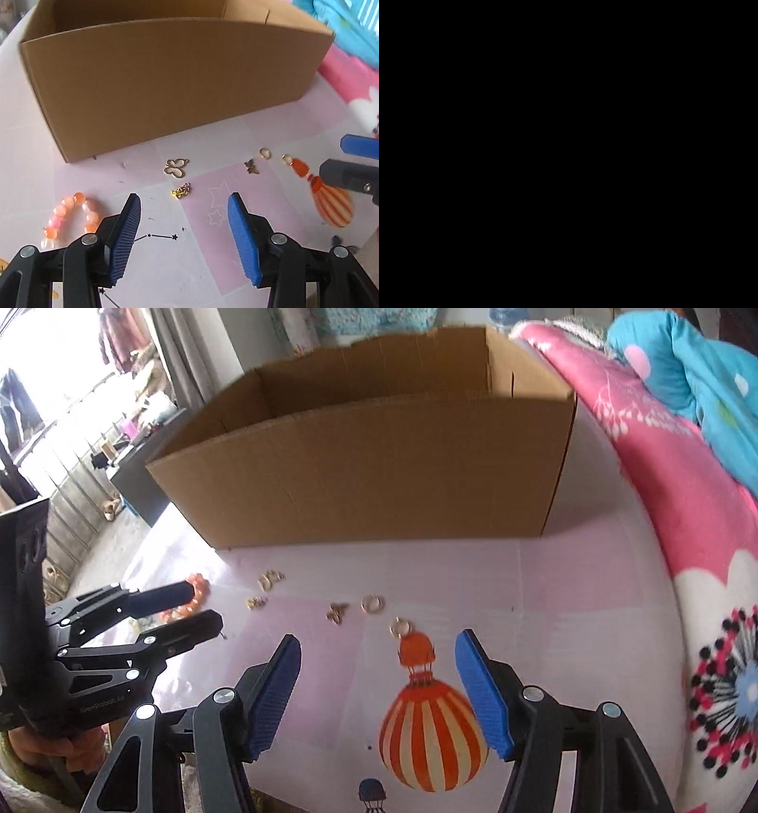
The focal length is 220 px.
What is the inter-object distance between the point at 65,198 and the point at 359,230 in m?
0.28

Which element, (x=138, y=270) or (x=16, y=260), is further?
(x=138, y=270)

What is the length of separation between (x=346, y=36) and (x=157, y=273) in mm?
632

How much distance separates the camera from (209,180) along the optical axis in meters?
0.18

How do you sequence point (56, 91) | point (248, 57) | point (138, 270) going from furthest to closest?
point (248, 57)
point (138, 270)
point (56, 91)

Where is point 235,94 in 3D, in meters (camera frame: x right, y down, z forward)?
(0.042, -0.054, 0.190)

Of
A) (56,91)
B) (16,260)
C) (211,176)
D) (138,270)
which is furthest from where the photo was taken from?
(211,176)

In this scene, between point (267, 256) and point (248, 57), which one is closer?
point (267, 256)

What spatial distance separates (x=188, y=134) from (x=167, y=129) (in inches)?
0.88

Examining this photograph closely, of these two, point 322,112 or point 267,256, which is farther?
point 322,112

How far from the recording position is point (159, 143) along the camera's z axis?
0.19 m

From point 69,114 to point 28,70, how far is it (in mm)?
43

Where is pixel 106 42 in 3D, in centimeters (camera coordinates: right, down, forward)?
(-4.3, -5.8, 9.7)

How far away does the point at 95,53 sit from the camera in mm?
99

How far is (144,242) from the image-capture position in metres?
0.14

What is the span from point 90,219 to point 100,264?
8.1 centimetres

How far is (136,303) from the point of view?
11.4 cm

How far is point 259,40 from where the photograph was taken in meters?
0.14

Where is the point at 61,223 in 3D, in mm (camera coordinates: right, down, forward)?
(-91, 51, 131)

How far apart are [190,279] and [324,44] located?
0.836 ft

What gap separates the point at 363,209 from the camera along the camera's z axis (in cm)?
18.0

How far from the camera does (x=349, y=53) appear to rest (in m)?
0.41

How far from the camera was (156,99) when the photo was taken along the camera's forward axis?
0.15 meters
